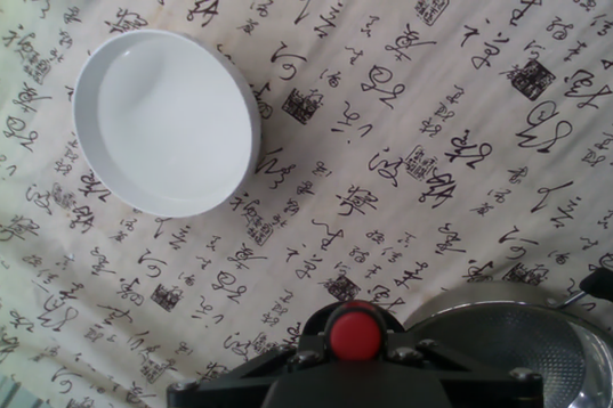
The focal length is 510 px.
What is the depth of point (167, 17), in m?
0.538
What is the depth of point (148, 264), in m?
0.644
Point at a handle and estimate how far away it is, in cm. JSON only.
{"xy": [605, 285], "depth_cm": 44.0}
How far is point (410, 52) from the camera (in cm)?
50.8
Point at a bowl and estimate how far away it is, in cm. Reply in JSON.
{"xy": [167, 113], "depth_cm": 54.5}
